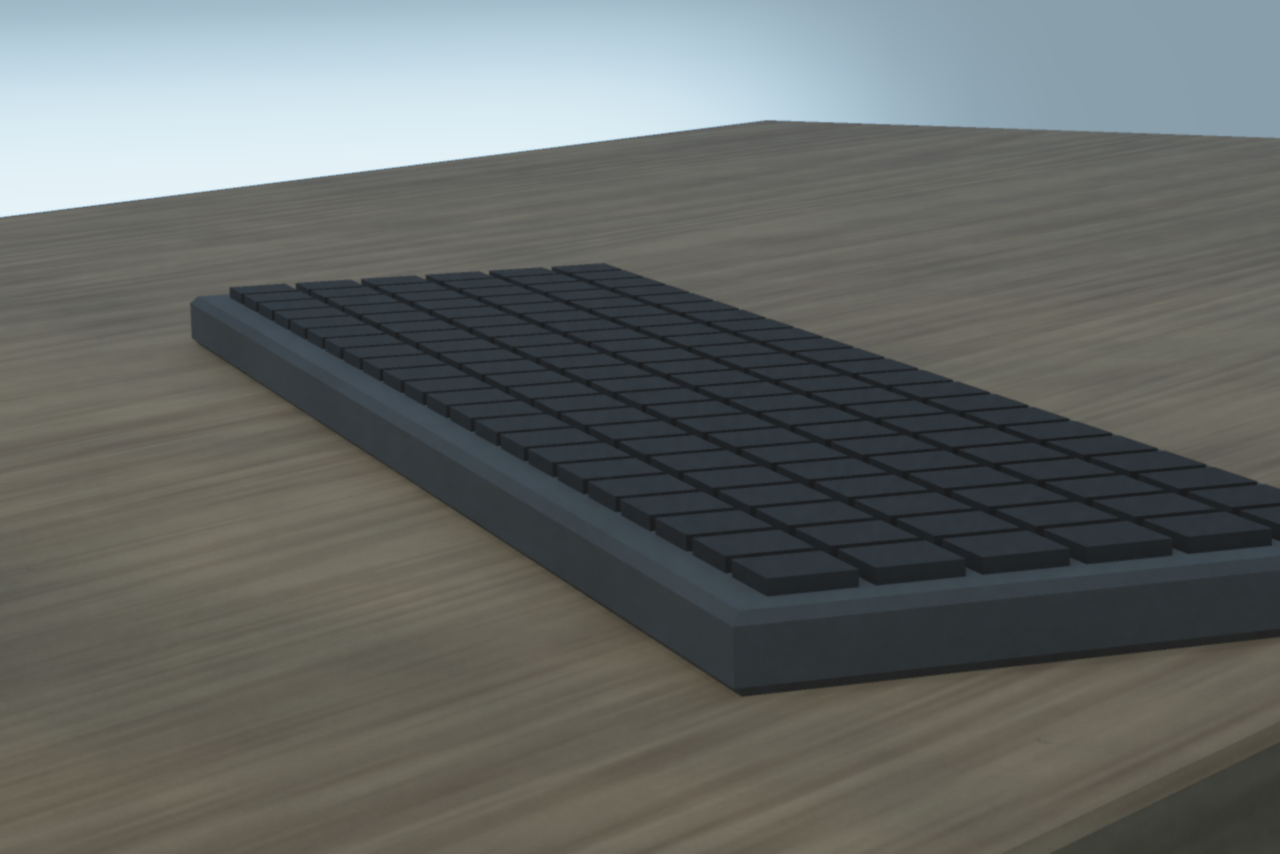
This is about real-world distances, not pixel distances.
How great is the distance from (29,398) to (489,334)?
0.123 meters

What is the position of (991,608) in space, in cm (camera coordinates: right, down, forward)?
(5.7, 2.9, 51.8)

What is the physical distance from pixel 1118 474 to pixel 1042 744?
135 millimetres

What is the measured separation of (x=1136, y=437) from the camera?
0.729m

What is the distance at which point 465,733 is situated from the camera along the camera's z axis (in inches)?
19.31

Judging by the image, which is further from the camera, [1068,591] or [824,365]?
[824,365]

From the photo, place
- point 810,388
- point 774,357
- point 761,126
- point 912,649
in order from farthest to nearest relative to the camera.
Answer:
point 761,126 > point 774,357 > point 810,388 > point 912,649

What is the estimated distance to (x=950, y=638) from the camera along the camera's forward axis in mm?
517

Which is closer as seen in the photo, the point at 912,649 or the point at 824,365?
the point at 912,649

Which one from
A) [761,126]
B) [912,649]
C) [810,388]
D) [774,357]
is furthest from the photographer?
[761,126]

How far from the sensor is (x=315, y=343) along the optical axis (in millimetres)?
806

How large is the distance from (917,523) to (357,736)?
116 millimetres

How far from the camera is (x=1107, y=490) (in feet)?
1.904

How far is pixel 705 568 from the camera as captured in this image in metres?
0.537

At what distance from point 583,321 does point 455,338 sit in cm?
4.0

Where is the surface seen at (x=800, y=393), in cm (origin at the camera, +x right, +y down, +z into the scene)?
(3.5, -0.7, 70.2)

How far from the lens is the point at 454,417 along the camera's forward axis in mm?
687

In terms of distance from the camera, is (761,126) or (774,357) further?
(761,126)

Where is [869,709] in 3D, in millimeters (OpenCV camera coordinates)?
(36, 44, 499)

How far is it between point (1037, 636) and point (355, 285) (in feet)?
1.346

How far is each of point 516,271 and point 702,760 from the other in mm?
461

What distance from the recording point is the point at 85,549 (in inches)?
24.93

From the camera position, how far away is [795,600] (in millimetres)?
512
